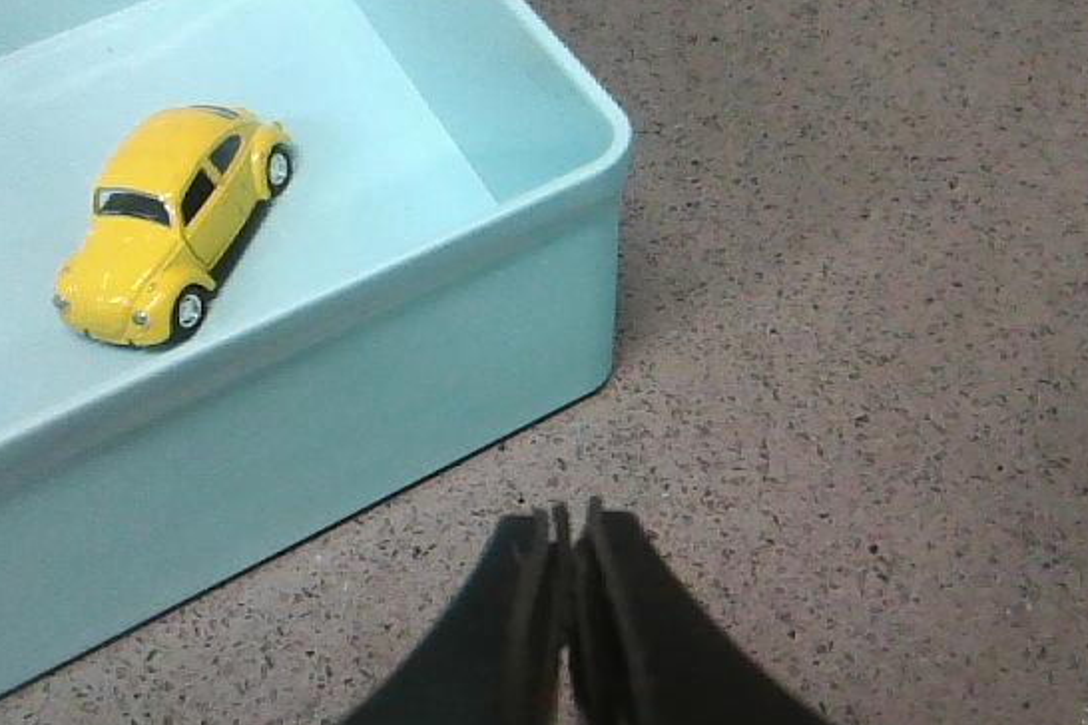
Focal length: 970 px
> To centre the yellow beetle in a zoomed-in view, which direction should the image itself be dragged, right or left?
right
> To put the yellow beetle at the image centre by sliding the object itself, should it move right or left?
right
